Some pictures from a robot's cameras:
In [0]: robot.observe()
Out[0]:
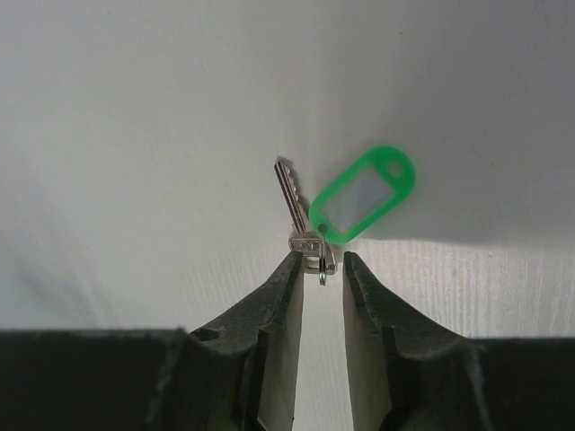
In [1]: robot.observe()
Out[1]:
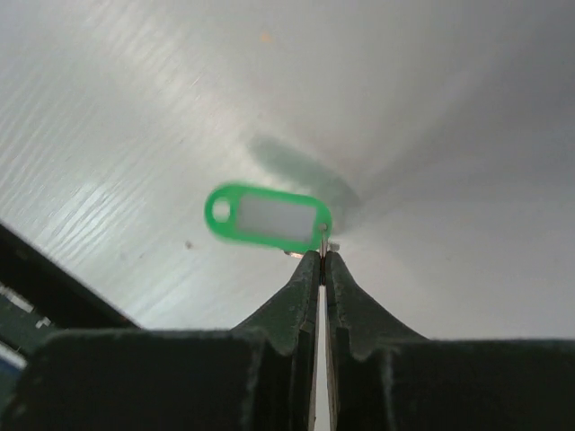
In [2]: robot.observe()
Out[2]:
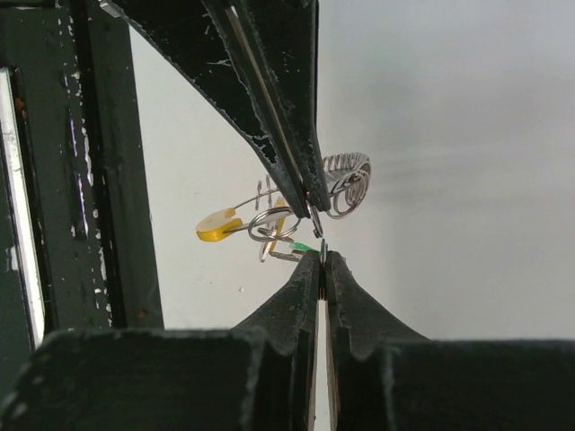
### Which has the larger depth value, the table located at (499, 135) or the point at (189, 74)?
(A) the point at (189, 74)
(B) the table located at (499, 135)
B

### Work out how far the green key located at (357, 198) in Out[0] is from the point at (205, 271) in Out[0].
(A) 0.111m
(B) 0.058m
A

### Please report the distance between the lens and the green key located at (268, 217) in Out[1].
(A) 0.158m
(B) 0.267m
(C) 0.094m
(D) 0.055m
A

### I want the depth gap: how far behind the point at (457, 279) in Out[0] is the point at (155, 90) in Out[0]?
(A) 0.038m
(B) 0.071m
A

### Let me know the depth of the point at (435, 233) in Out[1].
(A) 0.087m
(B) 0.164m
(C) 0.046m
B

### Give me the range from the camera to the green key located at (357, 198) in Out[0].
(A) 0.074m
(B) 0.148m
B

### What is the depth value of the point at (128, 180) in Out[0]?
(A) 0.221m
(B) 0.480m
A

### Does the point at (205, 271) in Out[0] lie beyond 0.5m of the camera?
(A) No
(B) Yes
A

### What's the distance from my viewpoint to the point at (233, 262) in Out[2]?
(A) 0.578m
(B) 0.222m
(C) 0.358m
C

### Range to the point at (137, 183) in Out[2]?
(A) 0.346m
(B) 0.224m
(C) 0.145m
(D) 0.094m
A

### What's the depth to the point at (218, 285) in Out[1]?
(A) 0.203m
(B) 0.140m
A

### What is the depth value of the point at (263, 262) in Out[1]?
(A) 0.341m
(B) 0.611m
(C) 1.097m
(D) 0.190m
D

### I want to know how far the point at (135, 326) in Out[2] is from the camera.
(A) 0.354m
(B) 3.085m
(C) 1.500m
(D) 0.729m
A

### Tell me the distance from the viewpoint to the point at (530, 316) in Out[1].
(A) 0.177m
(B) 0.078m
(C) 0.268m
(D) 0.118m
A

